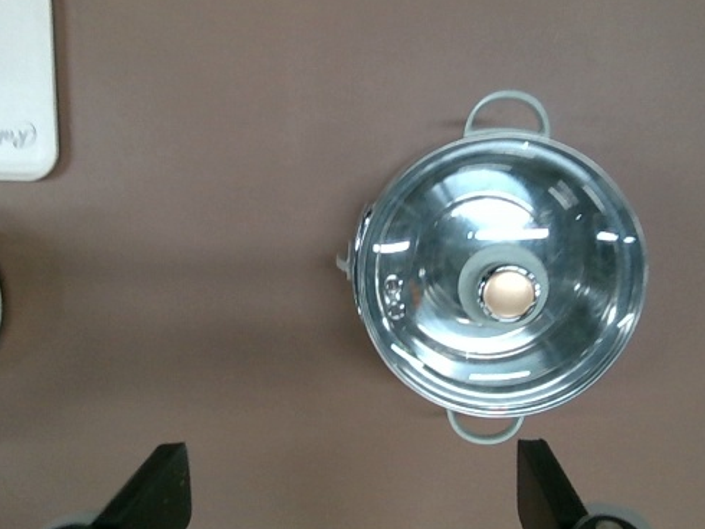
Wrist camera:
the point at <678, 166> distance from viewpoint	0.55 meters.
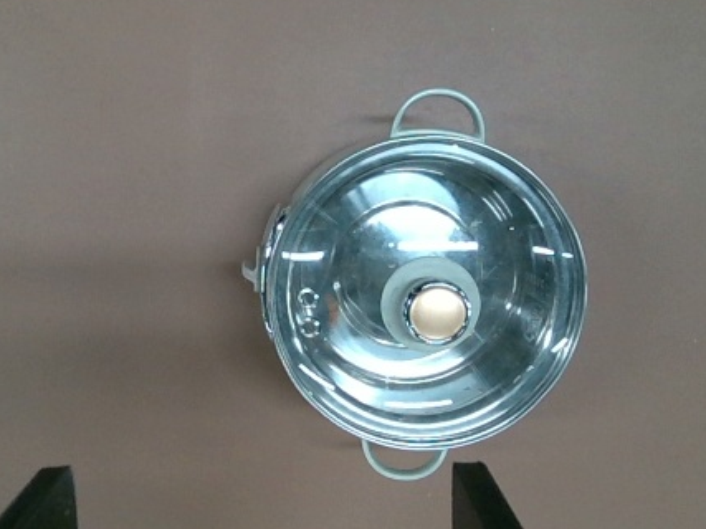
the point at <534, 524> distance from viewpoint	0.67 meters.
